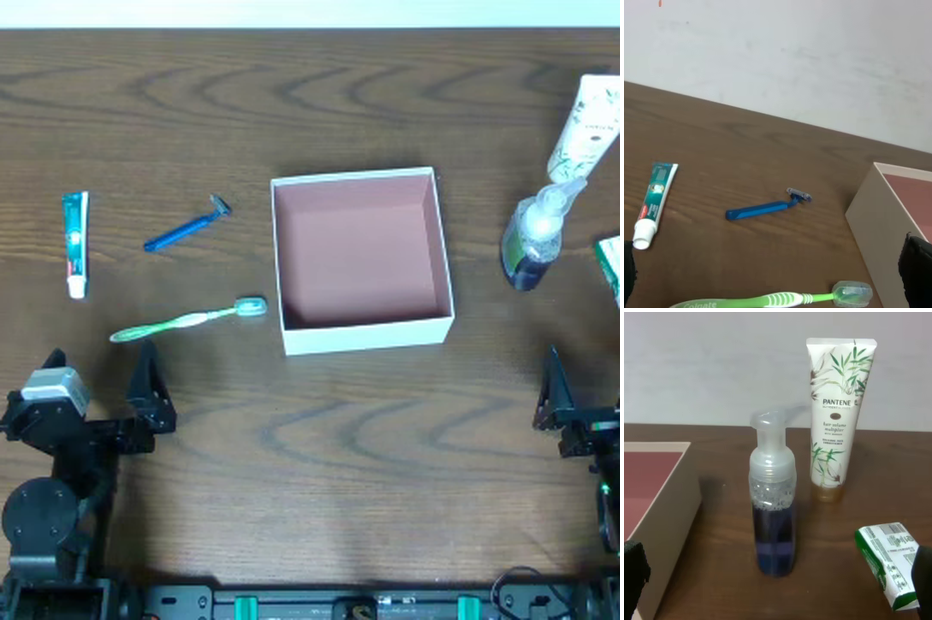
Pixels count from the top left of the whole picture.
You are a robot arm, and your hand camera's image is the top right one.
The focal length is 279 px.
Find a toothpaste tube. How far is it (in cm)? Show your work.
Pixel: (654, 204)
Edge pixels: (643, 202), (663, 208)
Span in pixels = √((663 − 643)² + (208 − 202)²) = 21 px
True span ≈ 2.2 cm
Distance from the camera = focal length × true span / span in pixels = 279 × 2.2 / 21 = 29.2 cm
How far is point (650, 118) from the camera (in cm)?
48.1
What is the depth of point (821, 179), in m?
0.454
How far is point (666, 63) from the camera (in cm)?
56.4
